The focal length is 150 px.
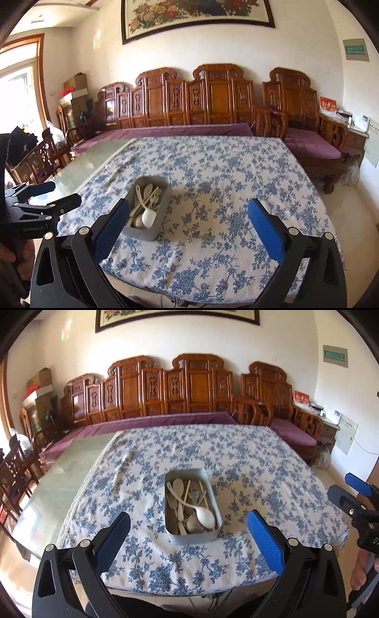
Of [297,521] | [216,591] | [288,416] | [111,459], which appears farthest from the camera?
[288,416]

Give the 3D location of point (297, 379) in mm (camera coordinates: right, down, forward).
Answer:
(1386, -1184, 1195)

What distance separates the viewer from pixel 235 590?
238 millimetres

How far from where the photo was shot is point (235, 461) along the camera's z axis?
1.826 ft

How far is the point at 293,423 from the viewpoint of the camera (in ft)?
4.420

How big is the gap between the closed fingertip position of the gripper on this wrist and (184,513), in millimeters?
247

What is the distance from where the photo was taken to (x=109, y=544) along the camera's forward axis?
7.6 centimetres

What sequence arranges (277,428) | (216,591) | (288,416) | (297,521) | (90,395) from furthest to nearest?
1. (288,416)
2. (90,395)
3. (277,428)
4. (297,521)
5. (216,591)

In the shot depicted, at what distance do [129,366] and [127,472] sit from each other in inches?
51.29

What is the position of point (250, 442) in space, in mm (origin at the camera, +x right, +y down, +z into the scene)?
(303, -140, 676)

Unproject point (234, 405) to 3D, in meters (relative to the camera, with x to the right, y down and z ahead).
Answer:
(0.462, -0.667, 1.337)

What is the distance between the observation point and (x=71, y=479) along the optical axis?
18.81 inches

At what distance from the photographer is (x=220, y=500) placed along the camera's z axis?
40.9 cm

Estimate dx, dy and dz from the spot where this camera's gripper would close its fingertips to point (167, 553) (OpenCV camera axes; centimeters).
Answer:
(-4.9, 14.9, 15.6)

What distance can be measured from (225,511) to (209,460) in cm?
23.4

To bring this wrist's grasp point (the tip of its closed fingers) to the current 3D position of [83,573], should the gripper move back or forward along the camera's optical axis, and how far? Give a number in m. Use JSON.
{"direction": "back", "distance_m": 0.088}

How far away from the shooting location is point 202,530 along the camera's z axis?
0.326 meters

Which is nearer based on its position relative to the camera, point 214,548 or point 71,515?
point 214,548

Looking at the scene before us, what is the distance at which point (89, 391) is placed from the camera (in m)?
1.196

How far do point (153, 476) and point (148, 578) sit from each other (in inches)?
13.08

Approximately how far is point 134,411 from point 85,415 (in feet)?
2.138

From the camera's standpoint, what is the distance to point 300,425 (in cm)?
121.5

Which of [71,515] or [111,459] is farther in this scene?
[111,459]

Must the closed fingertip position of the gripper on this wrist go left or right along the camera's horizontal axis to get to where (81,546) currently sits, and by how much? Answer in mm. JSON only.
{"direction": "left", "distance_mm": 64}

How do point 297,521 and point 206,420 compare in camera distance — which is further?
point 206,420

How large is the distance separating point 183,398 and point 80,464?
1134 millimetres

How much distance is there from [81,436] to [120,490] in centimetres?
113.8
